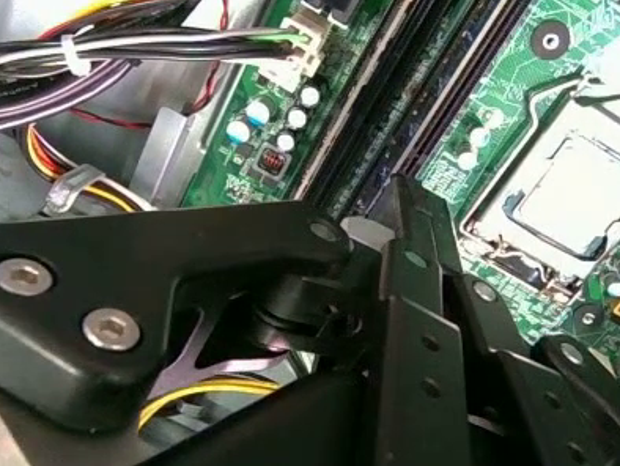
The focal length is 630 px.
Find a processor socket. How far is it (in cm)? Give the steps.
Location: (583, 175)
Endpoints: (514, 150), (617, 241)
Span in pixels = sqrt((617 - 514)^2 + (241 - 150)^2) = 137 px
Actual span ≈ 4.9 cm
Distance = focal length * actual span / span in pixels = 630 * 4.9 / 137 = 22.5 cm
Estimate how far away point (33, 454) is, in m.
0.068
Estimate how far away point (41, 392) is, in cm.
7.0
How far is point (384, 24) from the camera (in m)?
0.188
